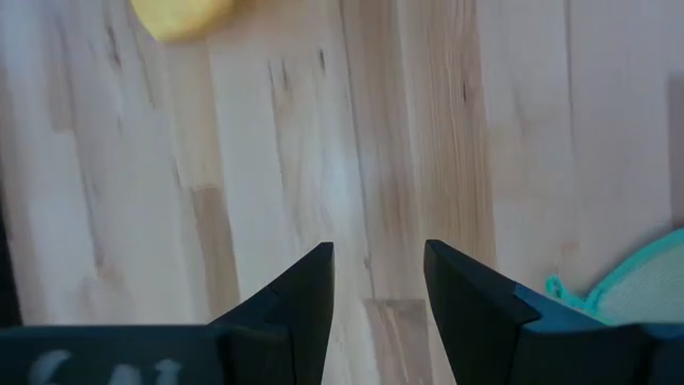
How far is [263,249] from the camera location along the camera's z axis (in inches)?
9.53

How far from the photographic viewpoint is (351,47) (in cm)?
21.4

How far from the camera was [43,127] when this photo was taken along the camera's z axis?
282 millimetres

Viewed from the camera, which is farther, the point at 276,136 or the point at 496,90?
the point at 276,136

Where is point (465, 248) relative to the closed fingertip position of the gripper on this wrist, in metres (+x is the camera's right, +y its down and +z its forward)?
(0.062, 0.012, 0.099)

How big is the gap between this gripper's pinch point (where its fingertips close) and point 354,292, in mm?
127

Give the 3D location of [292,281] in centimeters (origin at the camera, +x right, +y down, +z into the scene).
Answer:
(-1.2, 1.9, 7.6)

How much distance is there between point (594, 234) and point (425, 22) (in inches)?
6.02

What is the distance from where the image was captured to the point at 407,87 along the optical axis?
0.680ft

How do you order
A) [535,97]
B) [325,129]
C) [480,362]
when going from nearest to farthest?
[480,362] < [535,97] < [325,129]

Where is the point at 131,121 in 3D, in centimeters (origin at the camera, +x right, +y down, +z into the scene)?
(-16.2, -5.7, 26.0)

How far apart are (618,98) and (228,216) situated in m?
0.246

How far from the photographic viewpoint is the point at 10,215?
0.301 m

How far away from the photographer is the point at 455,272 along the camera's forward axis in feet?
0.267

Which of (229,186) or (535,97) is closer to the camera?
(535,97)

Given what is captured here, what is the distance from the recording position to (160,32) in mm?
236

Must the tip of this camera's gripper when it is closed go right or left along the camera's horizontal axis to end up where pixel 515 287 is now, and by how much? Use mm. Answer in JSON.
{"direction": "right", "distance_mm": 26}

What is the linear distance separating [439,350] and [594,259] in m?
0.104

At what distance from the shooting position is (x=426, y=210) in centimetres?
21.2

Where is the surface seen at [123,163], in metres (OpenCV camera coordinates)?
(-0.172, -0.026, 0.266)

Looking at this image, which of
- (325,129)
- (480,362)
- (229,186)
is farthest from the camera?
(229,186)

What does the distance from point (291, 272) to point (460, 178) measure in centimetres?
15.0

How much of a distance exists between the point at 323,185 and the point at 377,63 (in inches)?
3.26

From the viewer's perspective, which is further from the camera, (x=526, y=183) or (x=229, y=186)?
(x=229, y=186)

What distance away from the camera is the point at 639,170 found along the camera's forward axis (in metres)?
0.182

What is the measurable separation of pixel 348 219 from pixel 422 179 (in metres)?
0.053

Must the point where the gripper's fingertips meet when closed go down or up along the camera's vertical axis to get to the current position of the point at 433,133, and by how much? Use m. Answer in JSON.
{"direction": "up", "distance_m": 0.057}
